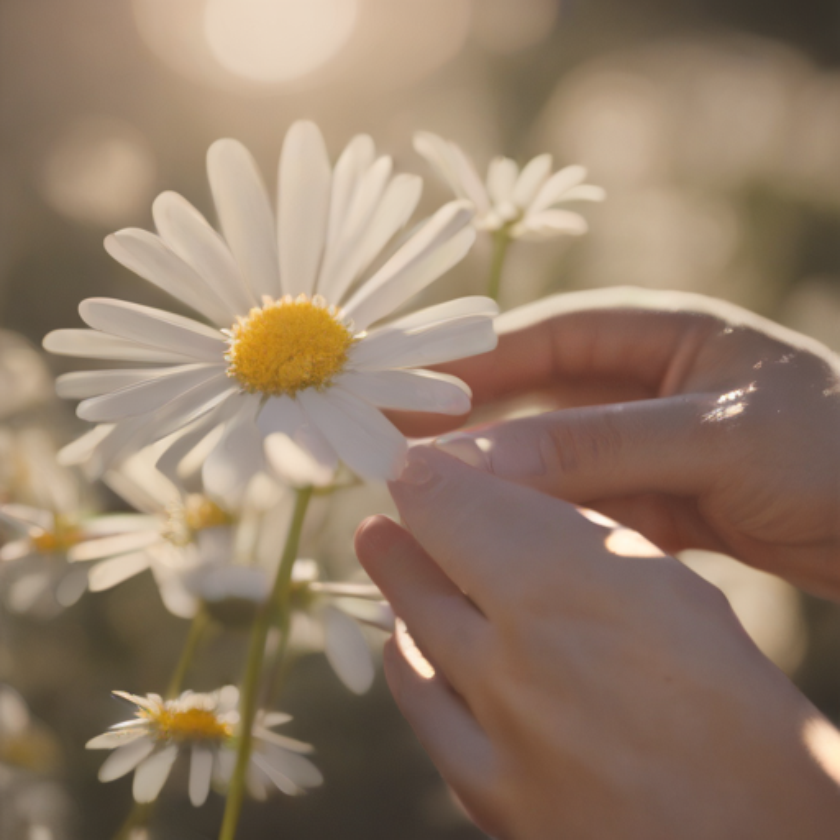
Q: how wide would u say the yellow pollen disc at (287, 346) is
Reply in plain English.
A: Somewhere near 2.3cm.
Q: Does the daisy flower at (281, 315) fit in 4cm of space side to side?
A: No
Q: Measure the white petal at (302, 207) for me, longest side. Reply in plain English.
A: It measures roughly 3.3cm.
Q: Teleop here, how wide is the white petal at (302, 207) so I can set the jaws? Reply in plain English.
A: Approximately 1.0cm.
